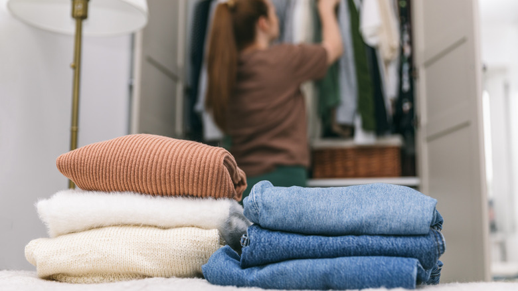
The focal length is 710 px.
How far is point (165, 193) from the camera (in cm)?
118.3
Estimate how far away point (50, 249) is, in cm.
119.0
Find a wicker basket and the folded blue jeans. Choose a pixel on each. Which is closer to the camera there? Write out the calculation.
Wicker basket: at (356, 159), depth ~ 295.8 cm
Folded blue jeans: at (336, 246), depth ~ 103.5 cm
Comparison: 103.5 < 295.8
Answer: folded blue jeans
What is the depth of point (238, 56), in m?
2.642
